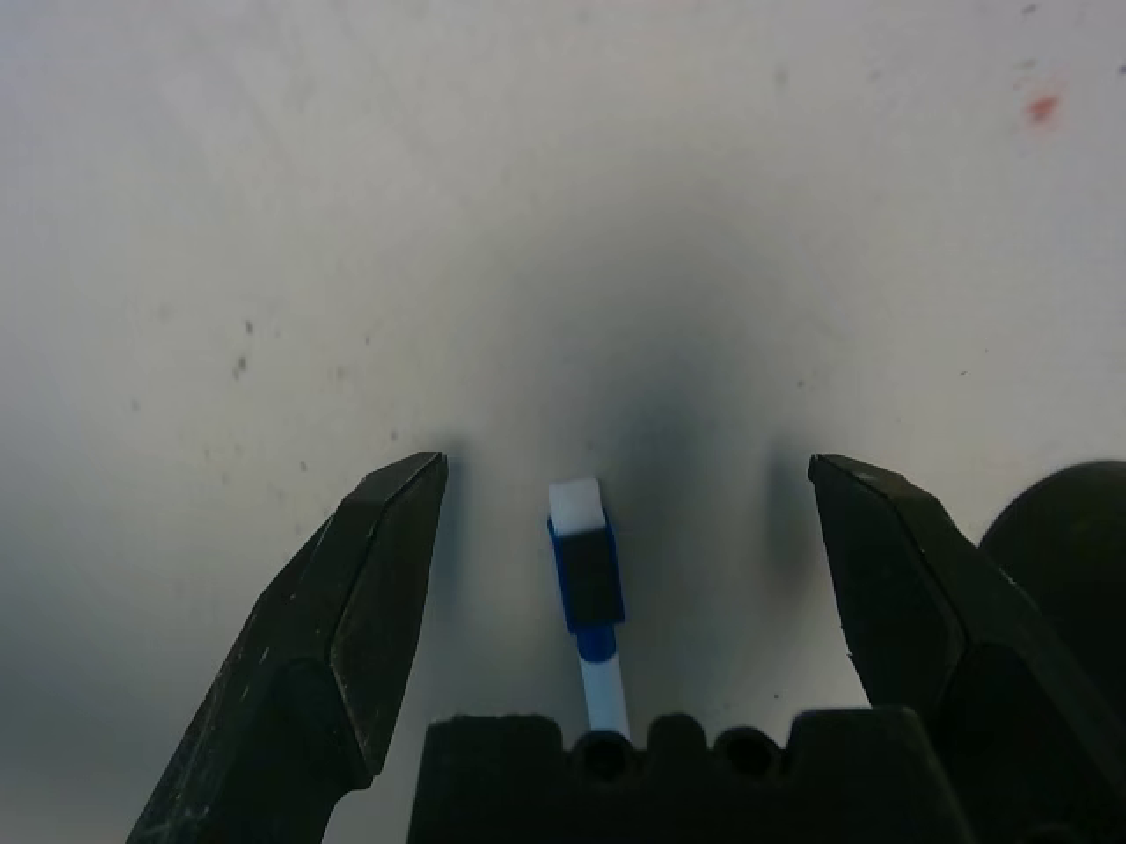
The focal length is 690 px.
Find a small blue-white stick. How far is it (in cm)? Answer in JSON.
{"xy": [581, 531], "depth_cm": 14.9}
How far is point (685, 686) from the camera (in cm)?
17.3
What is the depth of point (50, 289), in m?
0.127
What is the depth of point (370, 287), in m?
0.134
